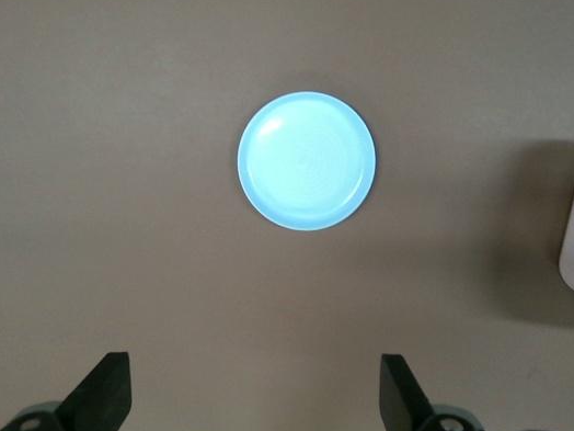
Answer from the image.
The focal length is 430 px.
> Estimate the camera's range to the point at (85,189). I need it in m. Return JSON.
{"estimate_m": 0.619}
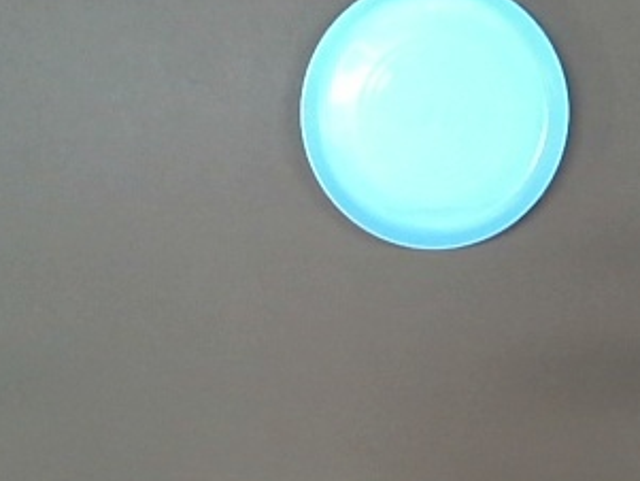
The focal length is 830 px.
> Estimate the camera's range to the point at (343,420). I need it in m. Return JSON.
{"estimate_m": 0.626}
